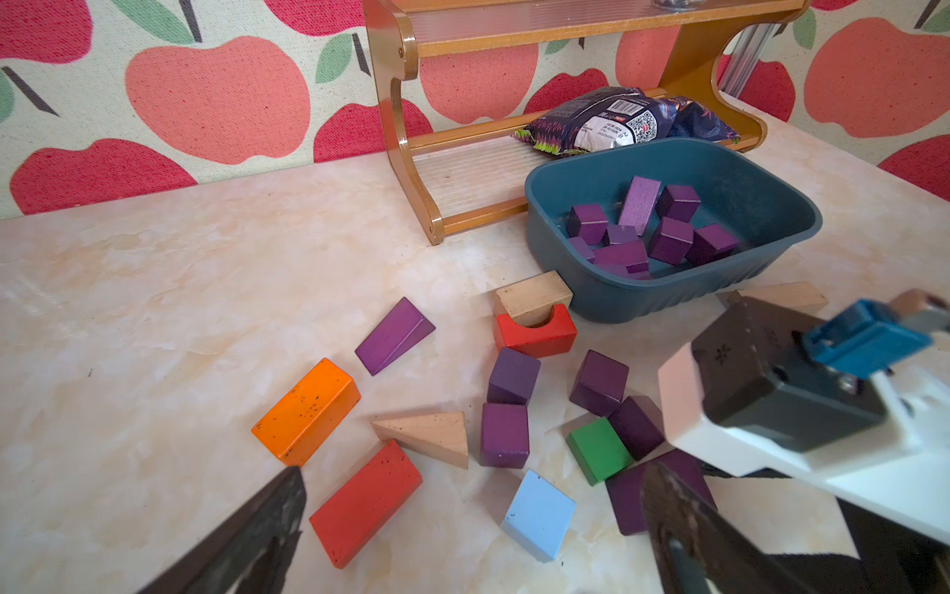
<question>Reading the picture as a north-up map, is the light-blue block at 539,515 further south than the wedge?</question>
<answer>Yes</answer>
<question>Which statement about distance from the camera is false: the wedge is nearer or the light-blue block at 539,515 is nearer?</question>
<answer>The wedge is nearer</answer>
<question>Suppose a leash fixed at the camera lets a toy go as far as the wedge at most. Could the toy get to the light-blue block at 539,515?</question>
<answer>Yes</answer>
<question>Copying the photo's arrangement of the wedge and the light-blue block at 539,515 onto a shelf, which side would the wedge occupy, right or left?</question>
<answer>Left</answer>
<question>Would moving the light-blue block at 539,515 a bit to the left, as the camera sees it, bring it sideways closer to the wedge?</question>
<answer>Yes</answer>
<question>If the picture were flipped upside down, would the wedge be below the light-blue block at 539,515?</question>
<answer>Yes</answer>
